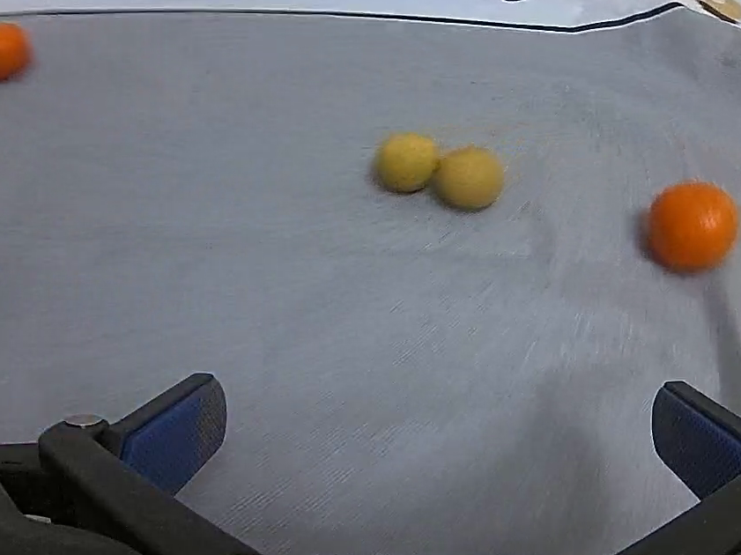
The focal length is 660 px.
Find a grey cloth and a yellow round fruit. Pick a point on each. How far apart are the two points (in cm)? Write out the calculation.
Grey cloth: at (159, 207), depth ≈ 25.1 cm
Yellow round fruit: at (468, 180), depth ≈ 25.8 cm
Difference in the image plane ≈ 12.5 cm
Depth difference = 25.8 - 25.1 = 0.7 cm
Straight-line distance = √(difference in the image plane² + depth difference²) = √(12.5² + 0.7²) = 12.5 cm
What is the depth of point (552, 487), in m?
0.173
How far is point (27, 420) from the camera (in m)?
0.172
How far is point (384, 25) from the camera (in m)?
0.377
